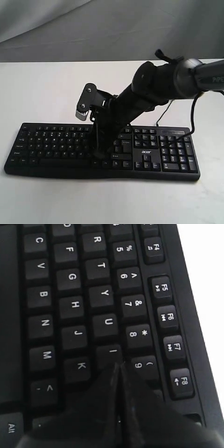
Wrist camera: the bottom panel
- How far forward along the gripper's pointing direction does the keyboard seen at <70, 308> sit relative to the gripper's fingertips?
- around 1.4 inches
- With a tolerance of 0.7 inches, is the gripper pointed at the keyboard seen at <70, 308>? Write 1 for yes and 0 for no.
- 0
